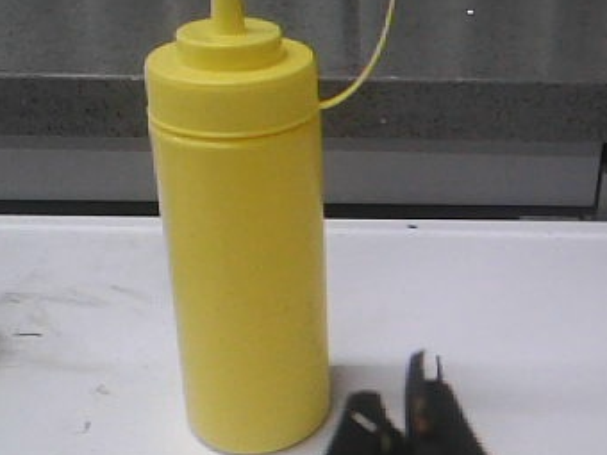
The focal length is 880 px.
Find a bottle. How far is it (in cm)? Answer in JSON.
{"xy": [234, 86], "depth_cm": 29.3}
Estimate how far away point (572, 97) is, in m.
0.51
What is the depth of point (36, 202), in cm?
56.9
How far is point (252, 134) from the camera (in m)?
0.30
